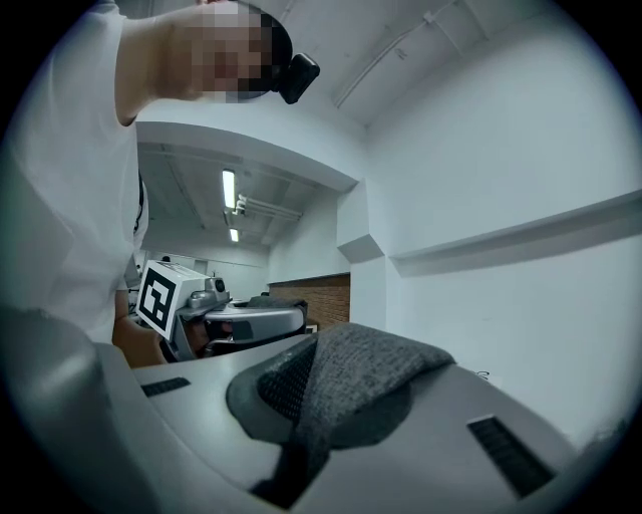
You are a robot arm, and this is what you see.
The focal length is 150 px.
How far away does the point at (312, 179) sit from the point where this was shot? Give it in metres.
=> 1.27 m
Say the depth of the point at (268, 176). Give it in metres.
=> 2.64 m
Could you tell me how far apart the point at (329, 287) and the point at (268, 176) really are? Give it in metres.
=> 2.37 m
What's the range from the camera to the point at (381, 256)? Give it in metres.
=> 1.12 m
